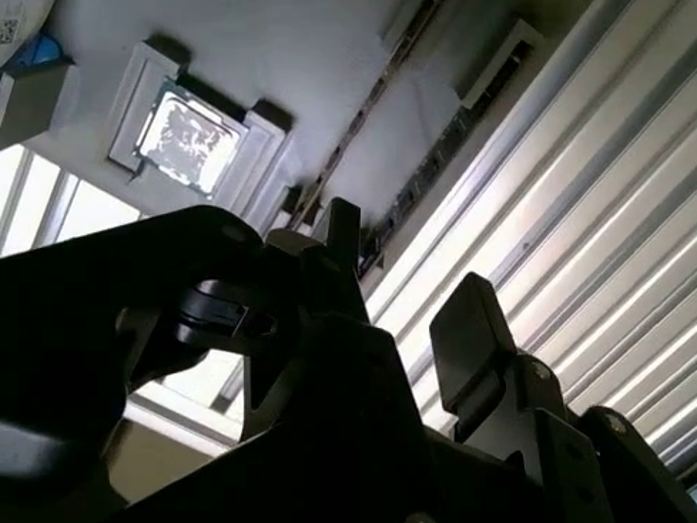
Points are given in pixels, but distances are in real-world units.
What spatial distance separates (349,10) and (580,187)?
0.12 metres

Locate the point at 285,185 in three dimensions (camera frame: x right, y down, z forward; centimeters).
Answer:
(-2.7, -3.3, 25.1)

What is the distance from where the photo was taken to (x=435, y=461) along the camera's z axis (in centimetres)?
7.4

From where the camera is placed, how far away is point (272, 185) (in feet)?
0.82

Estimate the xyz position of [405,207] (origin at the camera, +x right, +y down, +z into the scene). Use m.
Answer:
(0.025, -0.023, 0.245)

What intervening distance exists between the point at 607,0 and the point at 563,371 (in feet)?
0.59

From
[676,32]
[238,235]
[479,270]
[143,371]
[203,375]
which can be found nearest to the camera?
[143,371]

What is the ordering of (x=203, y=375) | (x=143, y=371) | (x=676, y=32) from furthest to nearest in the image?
(x=203, y=375) > (x=676, y=32) > (x=143, y=371)

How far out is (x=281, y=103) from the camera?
9.29 inches

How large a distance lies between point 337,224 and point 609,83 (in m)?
0.16

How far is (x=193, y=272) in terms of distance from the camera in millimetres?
97

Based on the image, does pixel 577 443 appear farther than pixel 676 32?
No

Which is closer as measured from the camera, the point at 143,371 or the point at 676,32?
the point at 143,371

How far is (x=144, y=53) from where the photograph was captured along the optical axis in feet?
0.73

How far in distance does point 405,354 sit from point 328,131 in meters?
0.13

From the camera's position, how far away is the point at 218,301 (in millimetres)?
100

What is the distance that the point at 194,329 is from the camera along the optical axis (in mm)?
97

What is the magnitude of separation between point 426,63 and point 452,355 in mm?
133

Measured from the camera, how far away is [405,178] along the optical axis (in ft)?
0.81

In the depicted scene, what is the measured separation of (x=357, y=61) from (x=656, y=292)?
0.18m

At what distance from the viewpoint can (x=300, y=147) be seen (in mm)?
244

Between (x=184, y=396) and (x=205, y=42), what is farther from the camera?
(x=184, y=396)

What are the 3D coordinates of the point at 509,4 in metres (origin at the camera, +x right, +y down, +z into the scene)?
(0.061, -0.097, 0.212)
